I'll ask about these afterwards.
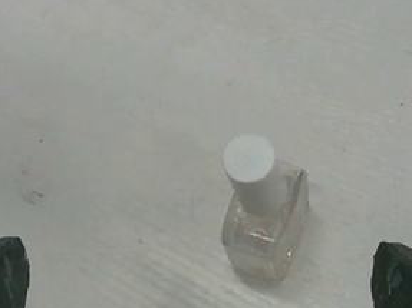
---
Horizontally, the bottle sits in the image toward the right.
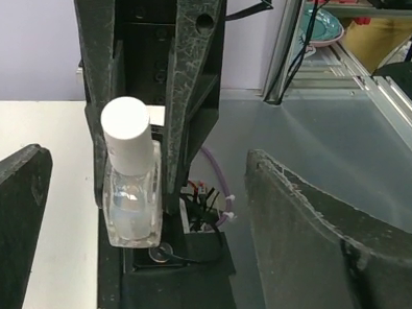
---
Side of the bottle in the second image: left.
